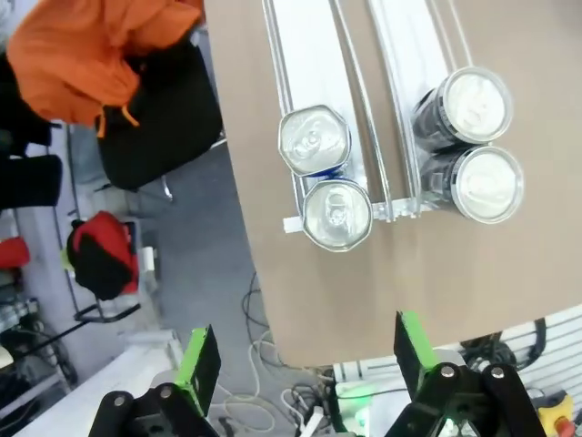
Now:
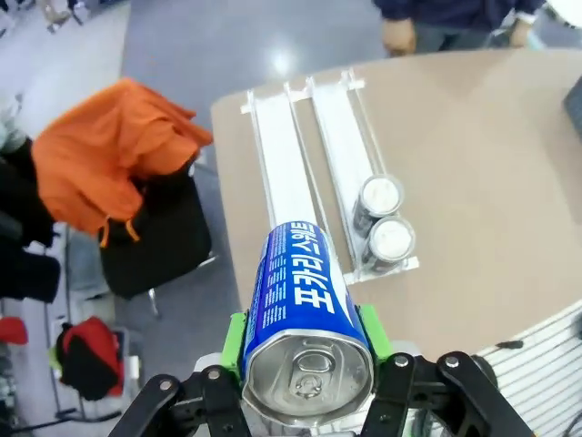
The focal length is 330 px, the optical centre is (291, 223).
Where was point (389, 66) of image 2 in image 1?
out of view
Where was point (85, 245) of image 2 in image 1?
[87, 135]
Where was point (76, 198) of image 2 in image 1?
[64, 91]
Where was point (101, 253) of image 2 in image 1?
[99, 145]
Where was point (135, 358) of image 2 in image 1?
[149, 249]
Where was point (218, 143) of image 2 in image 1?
[212, 5]
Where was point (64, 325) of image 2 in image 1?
[73, 223]
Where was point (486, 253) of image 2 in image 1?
[575, 193]
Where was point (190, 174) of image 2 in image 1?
[194, 43]
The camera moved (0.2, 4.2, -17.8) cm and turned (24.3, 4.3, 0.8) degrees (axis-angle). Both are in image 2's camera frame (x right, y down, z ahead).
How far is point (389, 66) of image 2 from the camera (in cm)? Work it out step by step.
Match in image 1: out of view, so can't triangulate
Depth by eye ≈ 62.5 cm
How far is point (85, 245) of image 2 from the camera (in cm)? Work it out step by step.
Match in image 1: (87, 135)
Lens distortion: too large to triangulate
Depth by eye ≈ 144.9 cm
